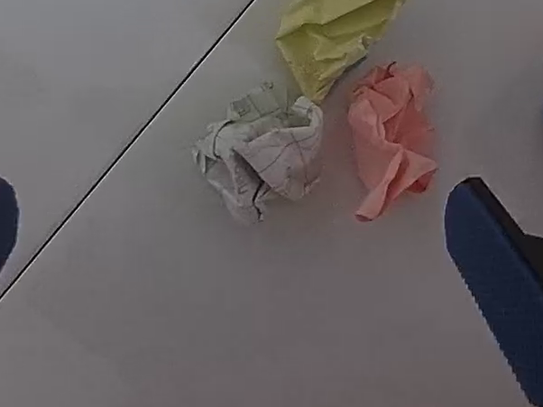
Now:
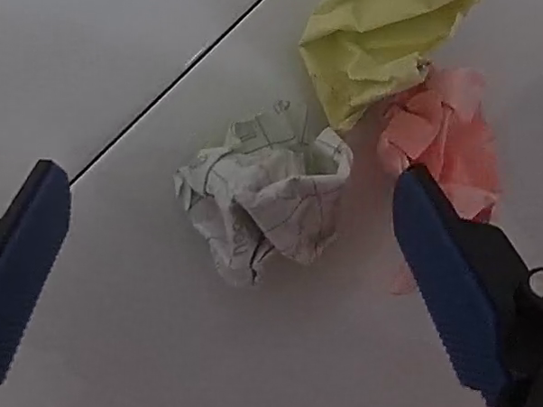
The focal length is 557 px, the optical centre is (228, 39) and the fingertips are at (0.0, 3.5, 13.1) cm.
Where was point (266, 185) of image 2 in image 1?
[256, 137]
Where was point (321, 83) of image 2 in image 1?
[296, 66]
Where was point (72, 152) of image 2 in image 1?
[108, 145]
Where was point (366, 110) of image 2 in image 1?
[333, 83]
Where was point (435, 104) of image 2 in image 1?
[400, 87]
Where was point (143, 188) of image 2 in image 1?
[168, 163]
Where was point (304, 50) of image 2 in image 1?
[280, 42]
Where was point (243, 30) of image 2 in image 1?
[231, 37]
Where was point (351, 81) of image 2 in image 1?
[318, 62]
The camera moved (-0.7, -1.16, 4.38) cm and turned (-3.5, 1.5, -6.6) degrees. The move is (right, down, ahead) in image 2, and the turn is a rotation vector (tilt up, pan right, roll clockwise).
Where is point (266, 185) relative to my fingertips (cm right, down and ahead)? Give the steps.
Same point in image 1: (256, 137)
Lens distortion: small
Corrected for the turn = (256, 137) rotated by (3.5, -1.5, 6.6) degrees = (232, 104)
Disparity in y = 104 − 185 = -81 px
Pixels from centre = 104 − 39 = 65 px
Depth = (focal length × move down − pixels from centre × move ahead) ÷ disparity = (557 × (-1.16) − 65 × 4.38) ÷ (-81) = (-646.12 − 284.7) ÷ (-81) = -930.82 ÷ (-81) = 11.5 cm
Right of the camera = (x − centre x) × depth ÷ focal length = (266 − 228) × 11.5 ÷ 557 = 0.8 cm
Down from the camera = (y − centre y) × depth ÷ focal length = (185 − 39) × 11.5 ÷ 557 = 3.0 cm
From the fingertips = (right, down, depth) − fingertips = (0.8, 3.0, 11.5) − (0.0, 3.5, 13.1) = (0.8, -0.5, -1.6) cm
Between the fingers? yes
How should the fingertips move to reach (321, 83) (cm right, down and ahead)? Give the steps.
Same point in image 1: (296, 66)
Lens distortion: small
Corrected for the turn = (296, 66) rotated by (3.5, -1.5, 6.6) degrees = (280, 39)
Disparity in y = 39 − 83 = -44 px
Pixels from centre = 39 − 39 = 0 px
Depth = (focal length × move down − pixels from centre × move ahead) ÷ disparity = (557 × (-1.16) − 0 × 4.38) ÷ (-44) = (-646.12 − 0) ÷ (-44) = -646.12 ÷ (-44) = 14.7 cm
Right of the camera = (x − centre x) × depth ÷ focal length = (321 − 228) × 14.7 ÷ 557 = 2.5 cm
Down from the camera = (y − centre y) × depth ÷ focal length = (83 − 39) × 14.7 ÷ 557 = 1.2 cm
From the fingertips = (right, down, depth) − fingertips = (2.5, 1.2, 14.7) − (0.0, 3.5, 13.1) = (2.5, -2.3, 1.6) cm
Between the fingers? no
